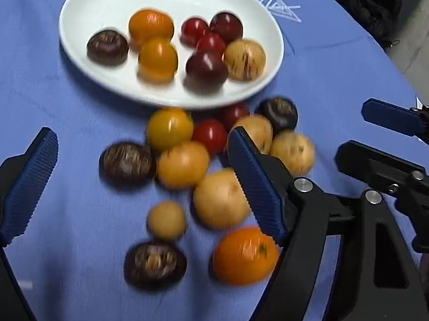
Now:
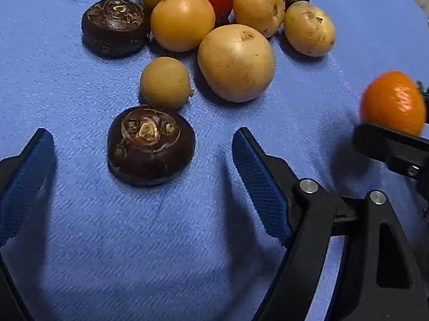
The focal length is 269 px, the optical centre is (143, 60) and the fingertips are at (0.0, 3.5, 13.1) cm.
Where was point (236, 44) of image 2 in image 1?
[224, 194]
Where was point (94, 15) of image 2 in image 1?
[109, 163]
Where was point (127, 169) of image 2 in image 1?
[139, 282]
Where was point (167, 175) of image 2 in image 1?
[167, 285]
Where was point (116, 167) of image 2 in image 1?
[131, 281]
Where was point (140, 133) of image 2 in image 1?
[147, 263]
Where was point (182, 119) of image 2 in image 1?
[179, 251]
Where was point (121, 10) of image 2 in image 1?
[133, 159]
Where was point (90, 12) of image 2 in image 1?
[105, 159]
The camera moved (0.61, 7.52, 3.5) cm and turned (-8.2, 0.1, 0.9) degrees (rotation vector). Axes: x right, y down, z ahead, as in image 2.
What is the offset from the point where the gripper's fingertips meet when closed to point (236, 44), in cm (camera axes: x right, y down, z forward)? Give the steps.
In image 1: (224, 194)
Lens distortion: too large to triangulate
Estimated depth ≈ 13.4 cm
Right of the camera ≈ 4.8 cm
Down from the camera ≈ -0.8 cm
Offset = (right, down, depth) − fingertips = (4.8, -0.8, 13.4) − (0.0, 3.5, 13.1) = (4.8, -4.3, 0.3) cm
Is that point where the fingertips would close? no
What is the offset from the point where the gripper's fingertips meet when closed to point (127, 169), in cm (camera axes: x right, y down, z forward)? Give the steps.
In image 1: (139, 282)
Lens distortion: too large to triangulate
Estimated depth ≈ 11.2 cm
Right of the camera ≈ -0.7 cm
Down from the camera ≈ 4.8 cm
Offset = (right, down, depth) − fingertips = (-0.7, 4.8, 11.2) − (0.0, 3.5, 13.1) = (-0.7, 1.3, -1.9) cm
Is that point where the fingertips would close? yes
